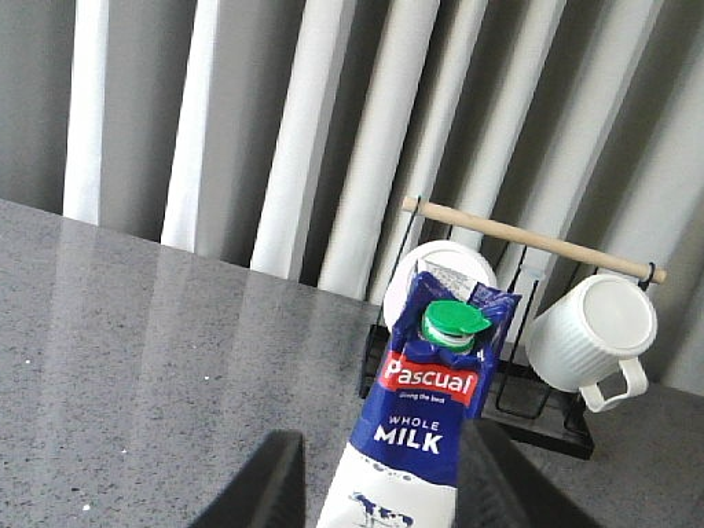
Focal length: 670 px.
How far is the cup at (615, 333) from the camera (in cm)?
61.2
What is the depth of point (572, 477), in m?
0.603
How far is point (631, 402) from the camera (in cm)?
76.7
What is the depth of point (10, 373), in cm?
51.7
